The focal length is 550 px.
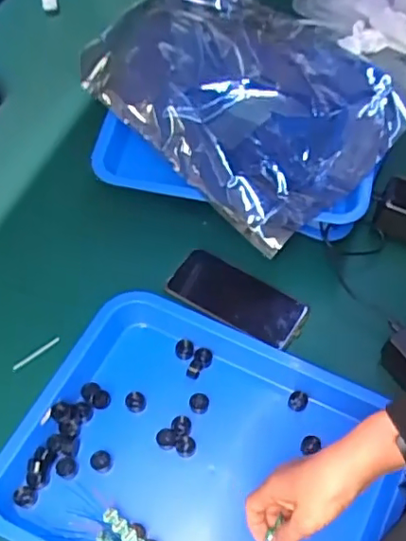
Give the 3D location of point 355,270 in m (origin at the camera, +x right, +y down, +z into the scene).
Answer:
(0.190, 0.004, 0.693)

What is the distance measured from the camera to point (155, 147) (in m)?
0.708

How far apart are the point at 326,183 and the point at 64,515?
0.475 m

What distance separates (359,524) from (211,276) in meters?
0.344

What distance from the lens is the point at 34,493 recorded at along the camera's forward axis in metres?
0.534

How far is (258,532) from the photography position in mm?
471

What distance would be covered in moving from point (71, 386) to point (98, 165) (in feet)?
0.869

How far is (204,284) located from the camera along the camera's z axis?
0.698 meters

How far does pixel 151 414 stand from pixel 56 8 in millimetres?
615

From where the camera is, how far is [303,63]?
0.732m

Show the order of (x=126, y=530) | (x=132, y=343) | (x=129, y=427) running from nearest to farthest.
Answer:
1. (x=126, y=530)
2. (x=129, y=427)
3. (x=132, y=343)

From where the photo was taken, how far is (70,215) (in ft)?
2.446

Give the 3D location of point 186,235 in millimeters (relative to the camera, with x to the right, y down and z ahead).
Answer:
(-18, -37, 747)

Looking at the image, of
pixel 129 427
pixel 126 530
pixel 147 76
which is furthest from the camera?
pixel 147 76

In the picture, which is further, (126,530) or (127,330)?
(127,330)

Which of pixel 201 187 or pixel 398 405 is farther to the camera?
pixel 201 187

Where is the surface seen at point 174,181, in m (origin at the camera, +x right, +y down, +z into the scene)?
(-0.030, -0.093, 0.688)

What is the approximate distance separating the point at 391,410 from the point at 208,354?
0.256m

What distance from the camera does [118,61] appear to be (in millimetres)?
748

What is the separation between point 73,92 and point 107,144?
0.793 feet

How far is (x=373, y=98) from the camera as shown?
2.278 feet

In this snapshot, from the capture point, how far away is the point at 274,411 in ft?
1.944
